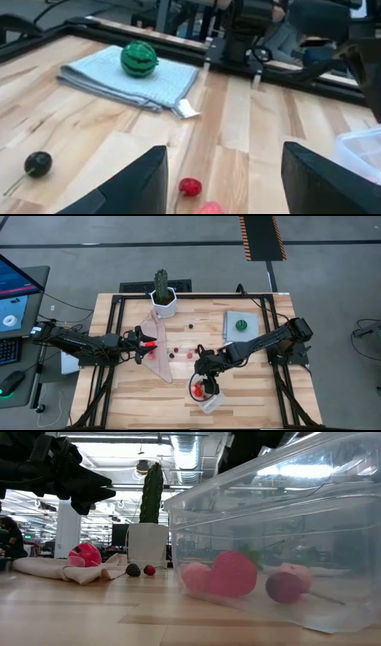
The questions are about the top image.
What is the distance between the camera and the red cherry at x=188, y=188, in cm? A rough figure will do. approx. 34 cm
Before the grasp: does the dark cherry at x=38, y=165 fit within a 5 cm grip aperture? yes
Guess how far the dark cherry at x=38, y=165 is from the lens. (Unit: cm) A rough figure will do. approx. 32 cm
